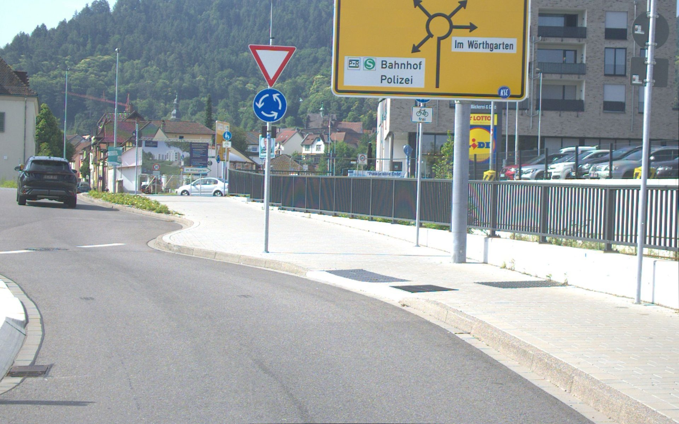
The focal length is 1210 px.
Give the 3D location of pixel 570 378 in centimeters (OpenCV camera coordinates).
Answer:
(166, 121, 862)

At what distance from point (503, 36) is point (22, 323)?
33.5 ft

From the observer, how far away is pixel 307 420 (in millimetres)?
7531

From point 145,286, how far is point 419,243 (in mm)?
8790

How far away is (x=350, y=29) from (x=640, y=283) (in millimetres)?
7432

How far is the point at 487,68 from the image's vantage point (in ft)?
63.0

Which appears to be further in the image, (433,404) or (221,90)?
(221,90)

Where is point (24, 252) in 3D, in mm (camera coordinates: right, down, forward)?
(-5369, 769, 20806)

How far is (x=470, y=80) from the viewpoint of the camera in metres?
19.2

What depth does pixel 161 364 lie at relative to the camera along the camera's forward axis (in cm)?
970

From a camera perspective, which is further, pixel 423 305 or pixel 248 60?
pixel 248 60

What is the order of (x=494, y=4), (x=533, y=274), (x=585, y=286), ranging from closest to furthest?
(x=585, y=286) → (x=533, y=274) → (x=494, y=4)

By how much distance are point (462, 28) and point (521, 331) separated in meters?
9.38

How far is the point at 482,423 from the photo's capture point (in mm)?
7448

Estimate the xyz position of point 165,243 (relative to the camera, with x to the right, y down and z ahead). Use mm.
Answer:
(-3425, 720, 24161)

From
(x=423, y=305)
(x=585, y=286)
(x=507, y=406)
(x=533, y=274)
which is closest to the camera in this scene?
(x=507, y=406)

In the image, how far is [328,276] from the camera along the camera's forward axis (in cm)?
1747

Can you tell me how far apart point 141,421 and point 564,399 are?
285cm

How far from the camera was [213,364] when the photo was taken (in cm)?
962

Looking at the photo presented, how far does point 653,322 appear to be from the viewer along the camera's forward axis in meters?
11.7

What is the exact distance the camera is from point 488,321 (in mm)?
11396

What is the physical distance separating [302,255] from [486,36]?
462 centimetres

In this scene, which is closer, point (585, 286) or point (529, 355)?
point (529, 355)
